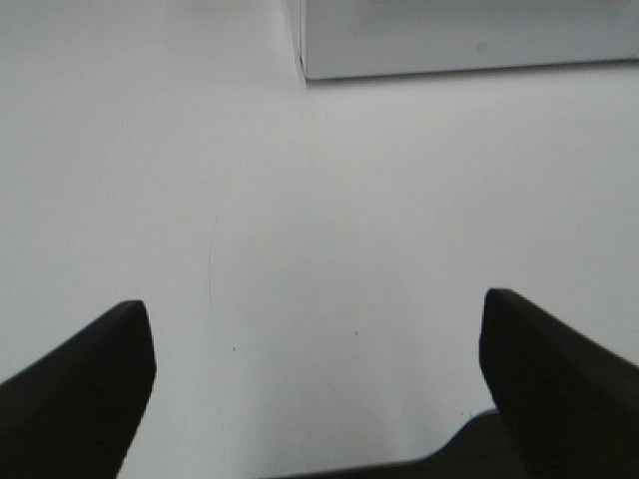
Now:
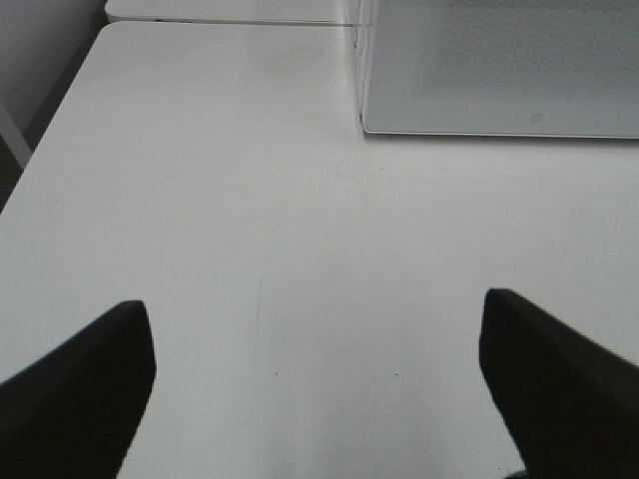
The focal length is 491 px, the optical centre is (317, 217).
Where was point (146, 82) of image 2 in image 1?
[57, 39]
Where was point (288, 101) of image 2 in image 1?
[219, 49]
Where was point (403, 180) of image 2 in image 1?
[351, 127]
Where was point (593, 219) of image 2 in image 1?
[543, 150]
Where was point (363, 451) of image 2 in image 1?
[330, 414]
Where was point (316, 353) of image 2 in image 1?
[274, 321]
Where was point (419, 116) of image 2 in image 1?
[362, 56]
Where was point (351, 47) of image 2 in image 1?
out of view
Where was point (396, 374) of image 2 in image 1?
[358, 333]
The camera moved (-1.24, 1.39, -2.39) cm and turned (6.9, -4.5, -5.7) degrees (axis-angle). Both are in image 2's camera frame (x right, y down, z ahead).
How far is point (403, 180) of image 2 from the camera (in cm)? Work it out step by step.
Same point in image 1: (351, 127)
Lens distortion: small
With the camera's turn undone = (351, 127) rotated by (-6.9, 4.5, 5.7) degrees = (395, 192)
Parallax in y = 192 − 180 = 12 px
Pixels from centre = 192 − 217 = -25 px
Depth = (focal length × move down − pixels from centre × move ahead) / parallax = (491 × 1.39 − (-25) × (-2.39)) / 12 = (682.49 − 59.75) / 12 = 622.74 / 12 = 51.9 cm
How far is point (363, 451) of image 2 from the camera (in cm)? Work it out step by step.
Same point in image 1: (330, 414)
Lens distortion: small
With the camera's turn undone = (330, 414) rotated by (-6.9, 4.5, 5.7) degrees = (347, 490)
Parallax in y = 490 − 451 = 39 px
Pixels from centre = 490 − 217 = 273 px
Depth = (focal length × move down − pixels from centre × move ahead) / parallax = (491 × 1.39 − 273 × (-2.39)) / 39 = (682.49 − (-652.47)) / 39 = 1334.96 / 39 = 34.2 cm
